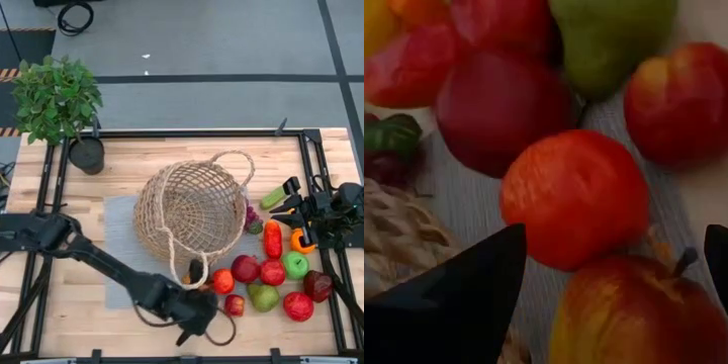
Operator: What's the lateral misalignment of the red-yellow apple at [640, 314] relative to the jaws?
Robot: 0.3 in right
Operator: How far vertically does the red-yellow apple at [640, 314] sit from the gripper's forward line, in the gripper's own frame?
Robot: 1.2 in down
